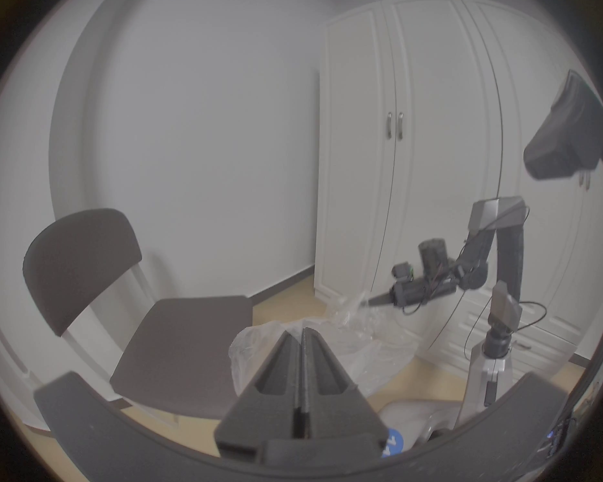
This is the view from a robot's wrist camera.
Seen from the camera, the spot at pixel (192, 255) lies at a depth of 0.711 meters.
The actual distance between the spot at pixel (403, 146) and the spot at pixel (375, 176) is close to 0.171 meters.
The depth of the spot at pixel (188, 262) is 0.705 meters.
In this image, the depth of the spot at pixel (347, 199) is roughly 0.792 meters.
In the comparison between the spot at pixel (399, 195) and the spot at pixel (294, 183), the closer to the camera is the spot at pixel (399, 195).
